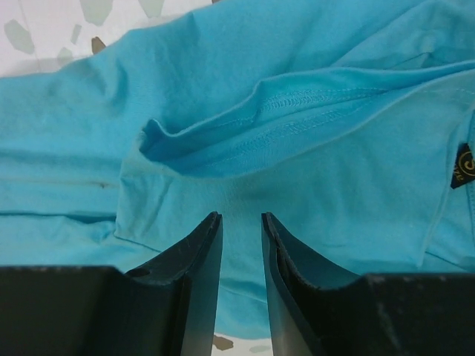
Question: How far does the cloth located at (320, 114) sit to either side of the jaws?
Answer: 4.2 centimeters right

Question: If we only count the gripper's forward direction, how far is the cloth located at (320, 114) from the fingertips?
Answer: approximately 4.2 centimeters

